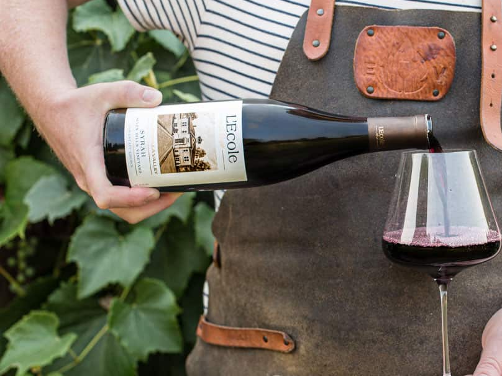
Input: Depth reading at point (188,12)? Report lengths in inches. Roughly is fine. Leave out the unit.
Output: 47
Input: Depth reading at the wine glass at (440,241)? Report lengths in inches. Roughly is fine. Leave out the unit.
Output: 42
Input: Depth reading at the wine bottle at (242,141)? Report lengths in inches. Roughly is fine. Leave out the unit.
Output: 43
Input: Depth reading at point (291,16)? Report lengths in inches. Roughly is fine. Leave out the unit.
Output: 46
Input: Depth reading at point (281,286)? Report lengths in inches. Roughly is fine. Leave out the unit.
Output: 47
